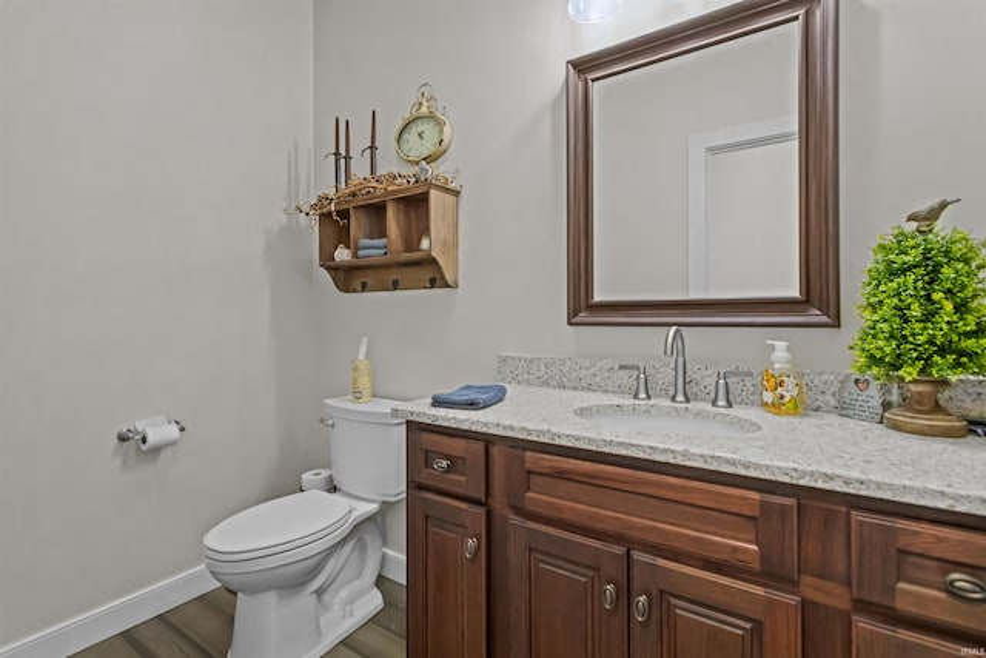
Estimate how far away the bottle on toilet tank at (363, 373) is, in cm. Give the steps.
Opposite edges: (362, 337), (362, 402)
Real size: about 27.3 cm
Size in pixels = 402 - 337 = 65 px
Focal length: about 480 px
Distance from the camera = focal length * real size / size in pixels = 480 * 27.3 / 65 = 201.6 cm
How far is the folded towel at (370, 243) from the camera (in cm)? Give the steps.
Opposite edges: (356, 243), (387, 242)
Real size: about 12.6 cm
Size in pixels = sqrt((387 - 356)^2 + (243 - 242)^2) = 31 px
Distance from the camera = focal length * real size / size in pixels = 480 * 12.6 / 31 = 195.1 cm
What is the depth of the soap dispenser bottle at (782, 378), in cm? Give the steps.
Opposite edges: (782, 340), (782, 415)
Real size: about 18.0 cm
Size in pixels = 415 - 340 = 75 px
Distance from the camera = focal length * real size / size in pixels = 480 * 18.0 / 75 = 115.2 cm
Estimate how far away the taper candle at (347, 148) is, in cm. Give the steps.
Opposite edges: (347, 119), (347, 185)
Real size: about 28.9 cm
Size in pixels = 185 - 119 = 66 px
Distance from the camera = focal length * real size / size in pixels = 480 * 28.9 / 66 = 210.2 cm
